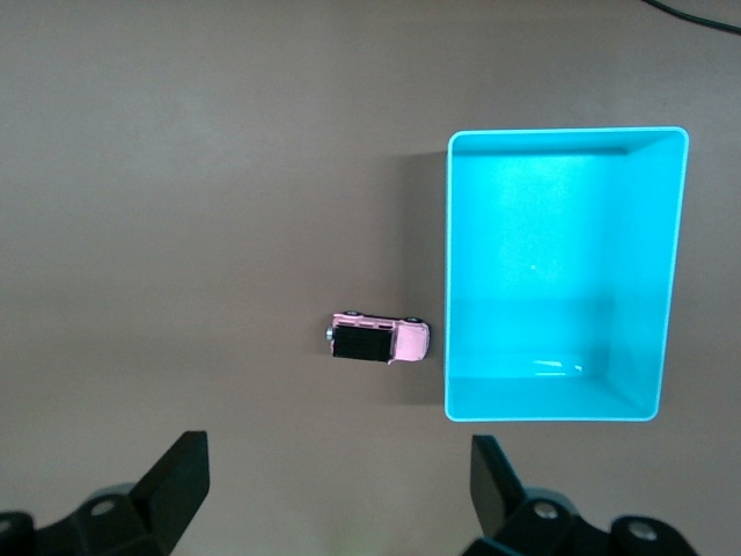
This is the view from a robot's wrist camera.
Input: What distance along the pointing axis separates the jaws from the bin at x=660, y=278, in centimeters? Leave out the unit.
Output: 31.1
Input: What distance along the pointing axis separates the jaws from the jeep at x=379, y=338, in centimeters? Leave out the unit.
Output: 38.6
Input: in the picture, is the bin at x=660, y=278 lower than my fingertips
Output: no
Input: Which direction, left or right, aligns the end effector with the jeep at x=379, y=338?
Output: right
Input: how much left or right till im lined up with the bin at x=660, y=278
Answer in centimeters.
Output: 32.0 to the right
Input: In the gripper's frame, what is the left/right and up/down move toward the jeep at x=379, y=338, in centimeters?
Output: 2.2 to the right / 5.8 down
